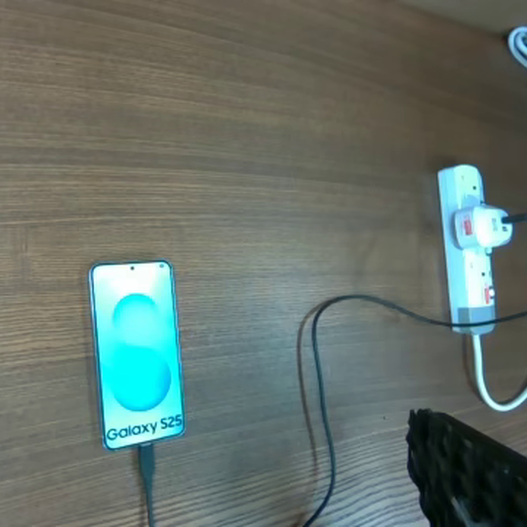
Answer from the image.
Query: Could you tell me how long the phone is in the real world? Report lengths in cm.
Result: roughly 14.4 centimeters
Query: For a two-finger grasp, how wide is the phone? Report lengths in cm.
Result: roughly 6.8 centimeters
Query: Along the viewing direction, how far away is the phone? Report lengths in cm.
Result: roughly 38.5 centimeters
